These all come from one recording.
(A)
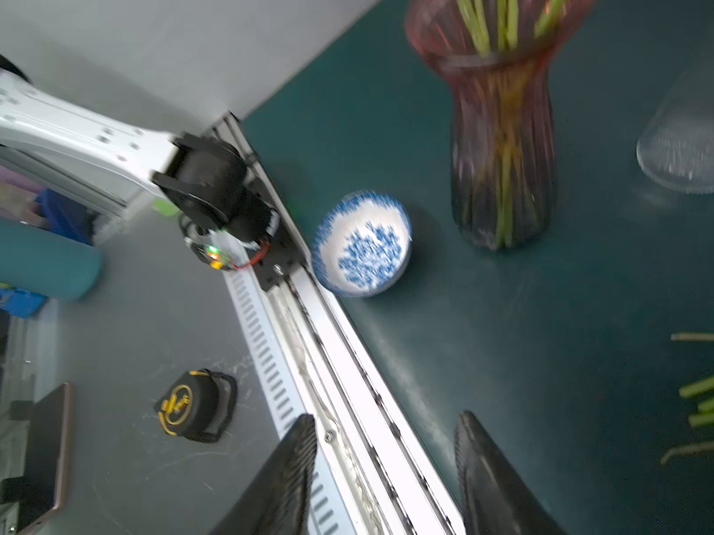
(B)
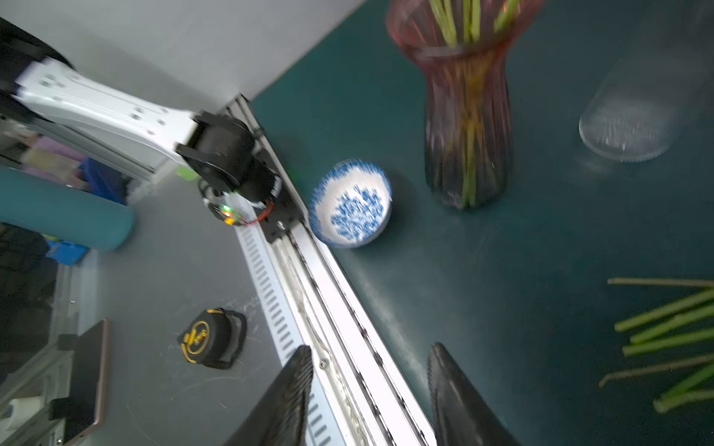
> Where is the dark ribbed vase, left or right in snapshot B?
right
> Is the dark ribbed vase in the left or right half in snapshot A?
right
